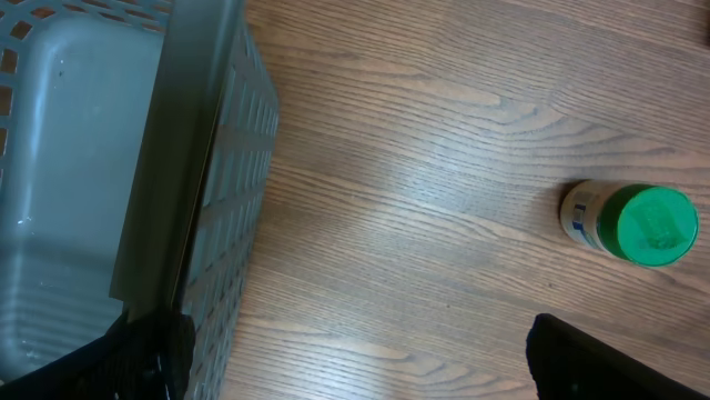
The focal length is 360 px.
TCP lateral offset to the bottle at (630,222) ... 8.6 inches right
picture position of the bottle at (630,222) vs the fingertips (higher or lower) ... higher
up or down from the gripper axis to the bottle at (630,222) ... down
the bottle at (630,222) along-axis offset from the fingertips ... 7.0 inches
